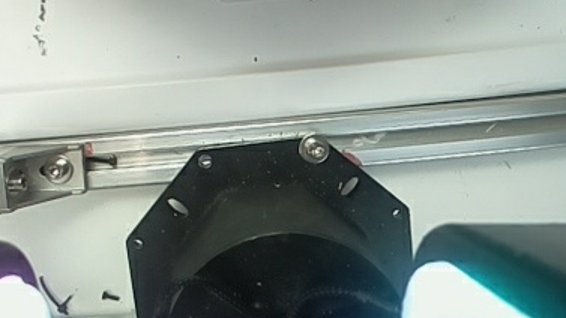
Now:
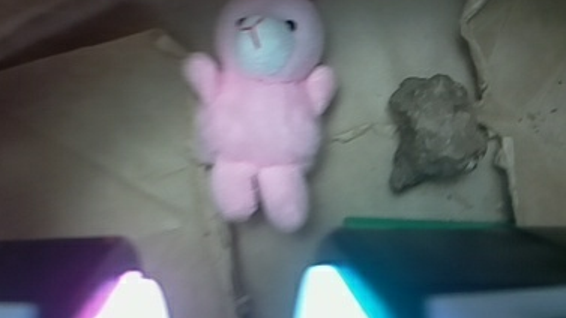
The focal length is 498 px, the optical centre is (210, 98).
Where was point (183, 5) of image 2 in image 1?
out of view
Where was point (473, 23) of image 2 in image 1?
out of view
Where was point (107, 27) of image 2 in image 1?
out of view
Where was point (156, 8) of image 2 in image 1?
out of view
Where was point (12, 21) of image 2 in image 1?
out of view
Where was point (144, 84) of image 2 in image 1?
out of view
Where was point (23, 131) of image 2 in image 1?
out of view
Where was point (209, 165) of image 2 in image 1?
out of view
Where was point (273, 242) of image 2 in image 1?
out of view
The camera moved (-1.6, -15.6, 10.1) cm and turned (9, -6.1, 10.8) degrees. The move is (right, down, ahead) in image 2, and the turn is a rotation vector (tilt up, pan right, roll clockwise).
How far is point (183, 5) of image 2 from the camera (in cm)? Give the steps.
In image 1: out of view, so can't triangulate
Estimated depth ≈ 18.5 cm
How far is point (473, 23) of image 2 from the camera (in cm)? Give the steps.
In image 1: out of view, so can't triangulate
Estimated depth ≈ 16.9 cm
